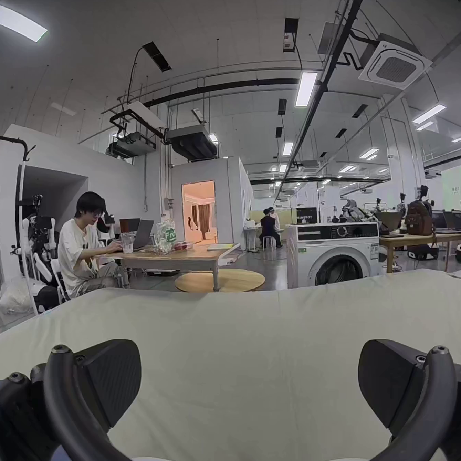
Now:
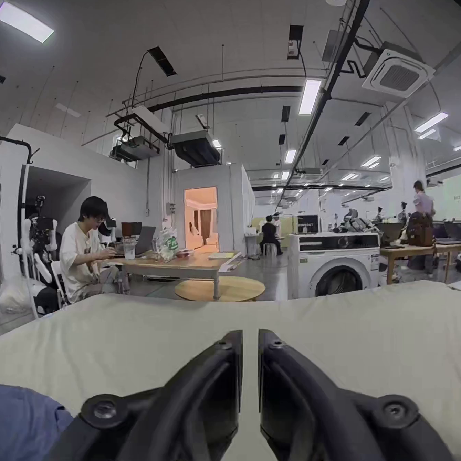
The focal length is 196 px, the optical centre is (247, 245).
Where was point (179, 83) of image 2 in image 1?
[174, 78]
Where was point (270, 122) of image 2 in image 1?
[267, 115]
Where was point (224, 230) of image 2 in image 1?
[222, 224]
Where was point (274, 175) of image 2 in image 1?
[272, 168]
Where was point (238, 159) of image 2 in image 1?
[235, 153]
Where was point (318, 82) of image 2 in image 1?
[314, 74]
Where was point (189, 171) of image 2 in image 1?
[187, 166]
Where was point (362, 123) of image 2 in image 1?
[360, 115]
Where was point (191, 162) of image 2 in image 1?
[188, 156]
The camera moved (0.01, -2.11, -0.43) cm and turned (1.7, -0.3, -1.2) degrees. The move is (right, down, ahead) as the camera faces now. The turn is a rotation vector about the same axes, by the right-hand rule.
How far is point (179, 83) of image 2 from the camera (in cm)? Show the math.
Same point in image 1: (174, 78)
Lens distortion: too large to triangulate
Depth by eye ≈ 359.0 cm
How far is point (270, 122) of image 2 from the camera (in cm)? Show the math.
Same point in image 1: (267, 115)
Lens distortion: too large to triangulate
Depth by eye ≈ 688.9 cm
